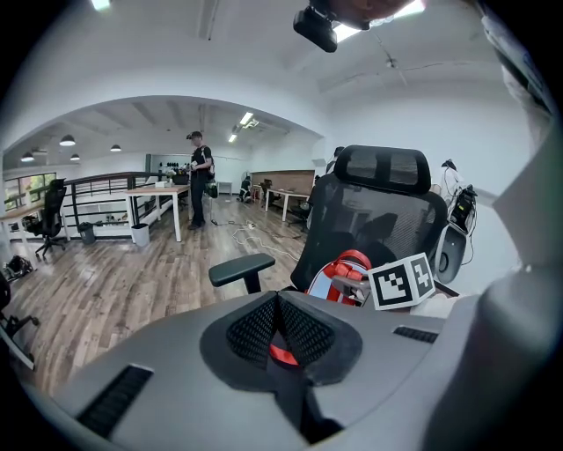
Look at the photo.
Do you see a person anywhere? yes
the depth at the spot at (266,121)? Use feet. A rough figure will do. 11
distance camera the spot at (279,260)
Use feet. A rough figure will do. 5
